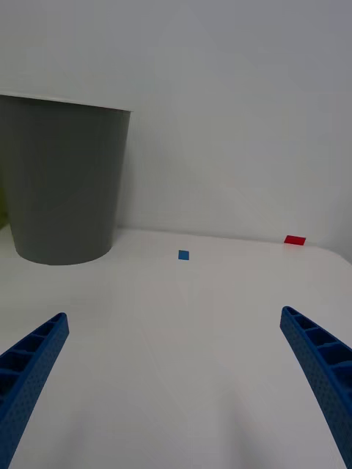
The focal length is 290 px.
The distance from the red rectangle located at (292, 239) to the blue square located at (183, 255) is 0.268 m.
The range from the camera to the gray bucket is 0.366 m.
